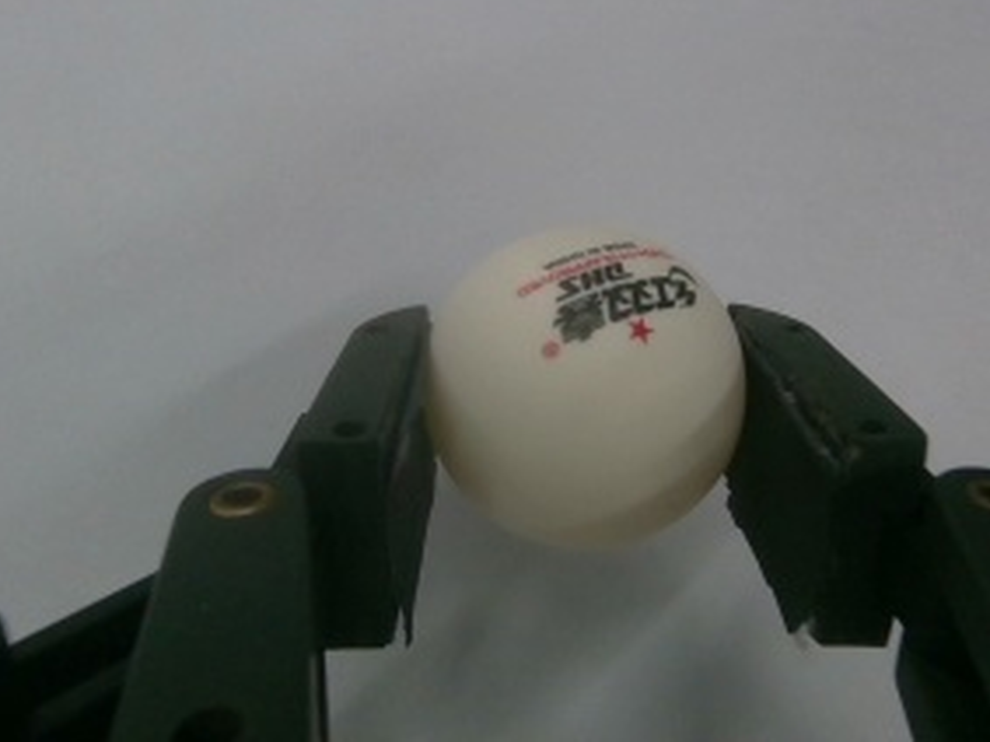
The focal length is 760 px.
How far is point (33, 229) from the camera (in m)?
0.14
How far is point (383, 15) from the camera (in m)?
0.18
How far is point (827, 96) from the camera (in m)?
0.19
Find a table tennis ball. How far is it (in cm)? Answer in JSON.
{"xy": [582, 365], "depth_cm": 6.5}
